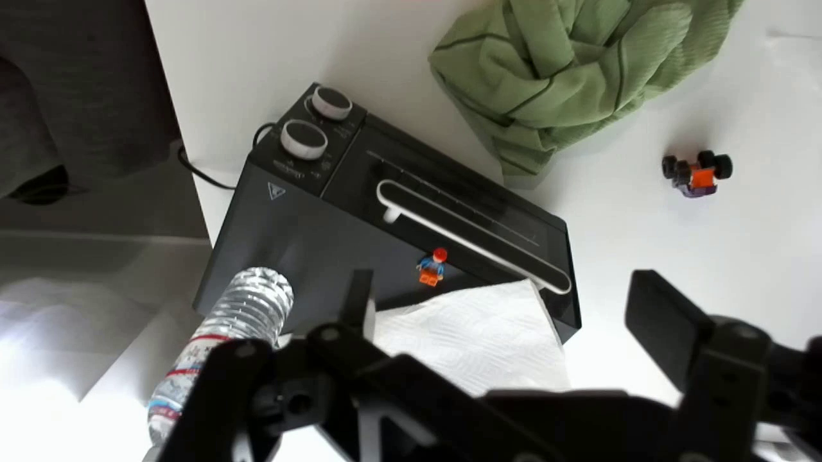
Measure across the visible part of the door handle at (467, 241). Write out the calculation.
Actual span ≈ 19.5 cm
Edge pixels: (376, 194), (565, 293)
Apparent span = √((565 − 376)² + (293 − 194)²) = 213 px
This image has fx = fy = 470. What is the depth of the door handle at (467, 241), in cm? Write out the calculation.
Distance = focal length × actual span / apparent span = 470 × 19.5 / 213 = 43.0 cm
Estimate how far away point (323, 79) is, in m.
0.558
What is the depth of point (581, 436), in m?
0.085
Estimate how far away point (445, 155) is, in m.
0.571
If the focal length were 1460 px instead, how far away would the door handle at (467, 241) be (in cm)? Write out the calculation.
Distance = focal length × actual span / apparent span = 1460 × 19.5 / 213 = 133.7 cm
